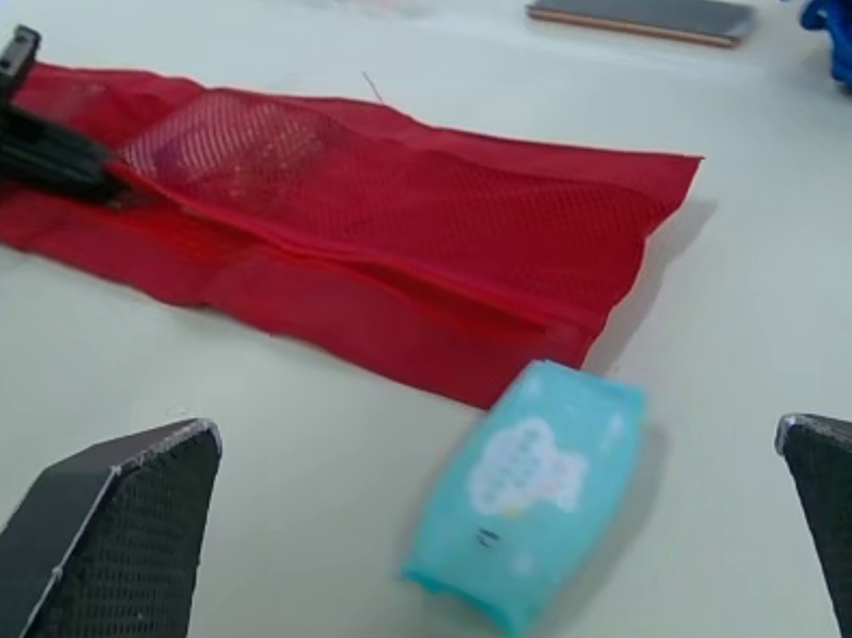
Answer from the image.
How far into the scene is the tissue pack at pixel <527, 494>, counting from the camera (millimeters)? 250 millimeters or so.
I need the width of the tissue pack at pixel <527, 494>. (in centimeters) Around 5.2 centimeters, I'd say.
